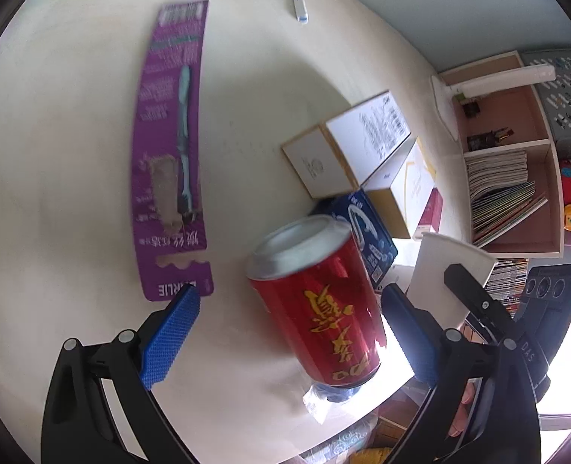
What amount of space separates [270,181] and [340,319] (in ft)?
0.292

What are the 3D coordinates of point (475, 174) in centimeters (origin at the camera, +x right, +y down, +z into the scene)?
(47.4, -14.2, 42.3)

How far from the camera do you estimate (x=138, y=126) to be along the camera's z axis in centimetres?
9.1

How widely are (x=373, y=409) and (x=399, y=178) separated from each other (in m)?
0.270

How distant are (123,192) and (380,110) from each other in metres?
0.164

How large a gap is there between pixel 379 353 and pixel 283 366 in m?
0.067

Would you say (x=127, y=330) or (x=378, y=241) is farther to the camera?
(x=378, y=241)

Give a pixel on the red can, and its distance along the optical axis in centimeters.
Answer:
(320, 304), 10.0 centimeters

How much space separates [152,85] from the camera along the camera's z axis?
9.2cm

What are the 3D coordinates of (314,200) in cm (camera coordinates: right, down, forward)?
(2.0, -2.2, 15.9)

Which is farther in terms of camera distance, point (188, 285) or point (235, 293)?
point (235, 293)

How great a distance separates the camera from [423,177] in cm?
19.1

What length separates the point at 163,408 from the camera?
9.6cm

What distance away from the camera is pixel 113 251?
9.1 centimetres

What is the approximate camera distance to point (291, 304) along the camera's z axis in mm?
103

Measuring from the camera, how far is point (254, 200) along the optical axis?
13.5cm

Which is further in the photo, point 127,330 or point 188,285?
point 188,285

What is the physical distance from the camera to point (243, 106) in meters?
0.131
